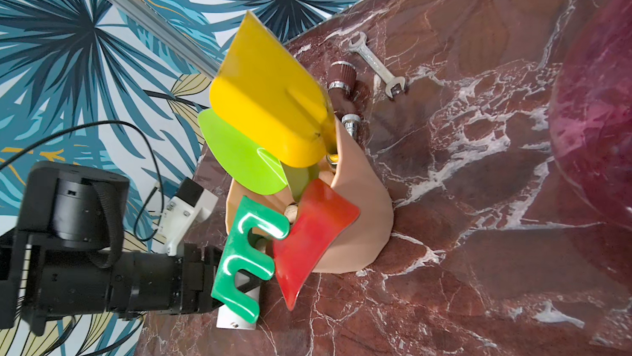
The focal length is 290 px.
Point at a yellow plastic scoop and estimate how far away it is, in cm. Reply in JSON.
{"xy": [267, 96], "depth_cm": 17.2}
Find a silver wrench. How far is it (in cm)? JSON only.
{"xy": [395, 81], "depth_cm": 34.9}
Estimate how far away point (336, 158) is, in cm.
22.3
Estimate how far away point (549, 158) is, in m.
0.228
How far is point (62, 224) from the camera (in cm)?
23.0
